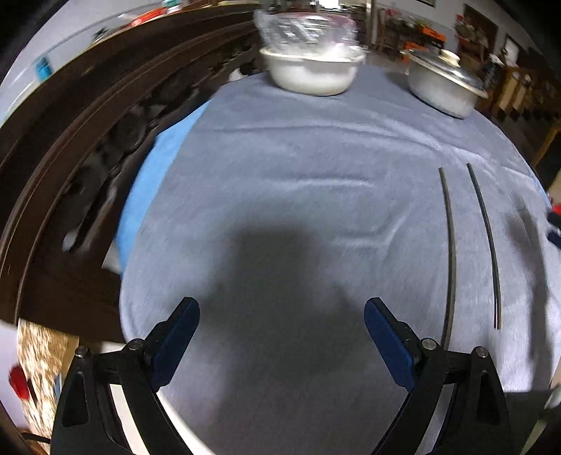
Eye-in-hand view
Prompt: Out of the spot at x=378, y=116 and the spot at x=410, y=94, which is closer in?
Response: The spot at x=378, y=116 is the nearer one.

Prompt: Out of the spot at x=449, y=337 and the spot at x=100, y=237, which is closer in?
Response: The spot at x=449, y=337 is the nearer one.

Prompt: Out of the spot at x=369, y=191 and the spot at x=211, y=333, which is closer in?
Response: The spot at x=211, y=333 is the nearer one.

